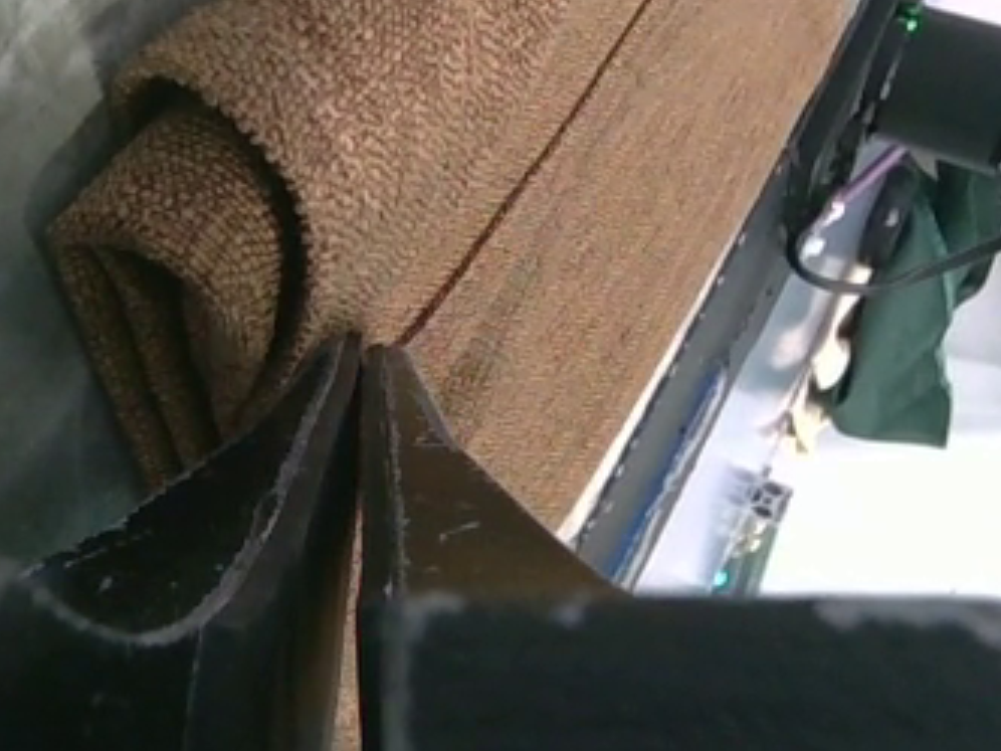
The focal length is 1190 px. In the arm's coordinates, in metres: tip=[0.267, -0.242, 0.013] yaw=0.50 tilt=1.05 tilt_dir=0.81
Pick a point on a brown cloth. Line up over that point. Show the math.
Brown cloth: pixel (474, 128)
Spot straight below the gripper: (307, 348)
Offset right in the image: about 0.008 m
Offset up in the image: about 0.036 m
Image right, in the arm's axes = (cos(yaw), sin(yaw)) = (cos(0.50), sin(0.50)) = (0.878, 0.479)
Image up, in the arm's axes = (-sin(yaw), cos(yaw)) = (-0.479, 0.878)
Move = offset right * image right + offset up * image up = 0.008 * (0.878, 0.479) + 0.036 * (-0.479, 0.878) = (-0.010, 0.035) m
Goal = tip + move = (0.267, -0.242) + (-0.010, 0.035) = (0.257, -0.207) m
Distance to move = sqrt((-0.010)^2 + 0.035^2) = 0.036 m
Lined up before the move (within 0.02 m)? 0.036 >= 0.02, so no
